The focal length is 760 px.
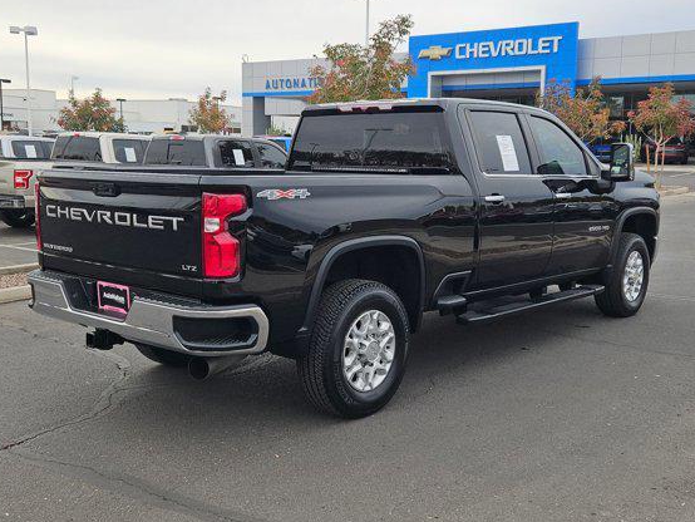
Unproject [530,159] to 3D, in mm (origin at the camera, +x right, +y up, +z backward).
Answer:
(1476, 817, -6164)

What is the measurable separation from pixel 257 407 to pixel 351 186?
5.21 ft

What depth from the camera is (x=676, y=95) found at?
5294 cm

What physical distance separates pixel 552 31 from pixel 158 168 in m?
44.1

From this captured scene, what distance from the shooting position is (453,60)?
4897cm

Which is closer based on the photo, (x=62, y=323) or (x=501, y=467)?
(x=501, y=467)

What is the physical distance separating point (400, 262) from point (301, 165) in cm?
157

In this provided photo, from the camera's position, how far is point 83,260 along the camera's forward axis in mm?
4691

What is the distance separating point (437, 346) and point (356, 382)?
1.92 m

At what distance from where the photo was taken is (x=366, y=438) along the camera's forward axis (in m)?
4.47

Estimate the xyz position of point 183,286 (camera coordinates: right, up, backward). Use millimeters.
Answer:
(-889, -140, -4138)

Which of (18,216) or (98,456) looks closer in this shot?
(98,456)

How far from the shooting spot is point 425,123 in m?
5.63

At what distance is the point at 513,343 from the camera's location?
21.8 feet

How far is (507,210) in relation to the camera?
576 centimetres

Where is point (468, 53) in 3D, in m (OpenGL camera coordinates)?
(7.65, 13.13, -48.10)

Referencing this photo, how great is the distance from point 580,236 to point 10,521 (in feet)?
16.2

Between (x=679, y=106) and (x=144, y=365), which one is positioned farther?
(x=679, y=106)

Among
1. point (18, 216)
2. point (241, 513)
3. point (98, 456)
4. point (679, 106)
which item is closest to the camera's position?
point (241, 513)

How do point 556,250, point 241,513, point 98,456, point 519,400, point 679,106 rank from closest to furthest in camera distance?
1. point 241,513
2. point 98,456
3. point 519,400
4. point 556,250
5. point 679,106

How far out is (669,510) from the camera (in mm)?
3595

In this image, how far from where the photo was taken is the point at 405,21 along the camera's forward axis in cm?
1787

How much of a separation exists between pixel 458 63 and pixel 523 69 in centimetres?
455
